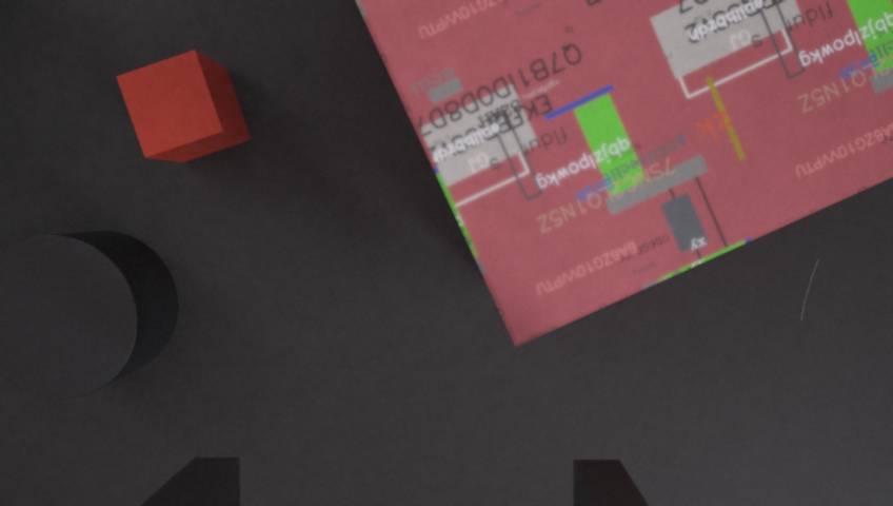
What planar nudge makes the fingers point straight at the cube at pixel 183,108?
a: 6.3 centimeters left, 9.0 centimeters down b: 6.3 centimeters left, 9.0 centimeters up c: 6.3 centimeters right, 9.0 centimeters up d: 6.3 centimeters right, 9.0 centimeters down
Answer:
b
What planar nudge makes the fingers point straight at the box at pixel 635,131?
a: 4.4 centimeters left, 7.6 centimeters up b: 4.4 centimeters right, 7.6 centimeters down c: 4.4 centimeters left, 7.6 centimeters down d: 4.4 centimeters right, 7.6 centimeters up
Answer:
d
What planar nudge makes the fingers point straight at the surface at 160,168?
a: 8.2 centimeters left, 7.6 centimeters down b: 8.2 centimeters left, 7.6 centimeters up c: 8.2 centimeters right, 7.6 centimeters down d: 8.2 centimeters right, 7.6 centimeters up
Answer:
b
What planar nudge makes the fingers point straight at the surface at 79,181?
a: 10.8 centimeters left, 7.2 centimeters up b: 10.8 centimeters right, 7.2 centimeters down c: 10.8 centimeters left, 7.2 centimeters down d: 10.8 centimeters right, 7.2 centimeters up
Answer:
a
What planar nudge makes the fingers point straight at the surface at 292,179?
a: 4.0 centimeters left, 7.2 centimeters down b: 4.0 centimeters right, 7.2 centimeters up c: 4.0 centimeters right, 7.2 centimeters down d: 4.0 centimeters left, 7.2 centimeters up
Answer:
d
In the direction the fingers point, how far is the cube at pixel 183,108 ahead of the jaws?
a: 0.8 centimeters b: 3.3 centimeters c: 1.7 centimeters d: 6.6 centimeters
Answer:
b
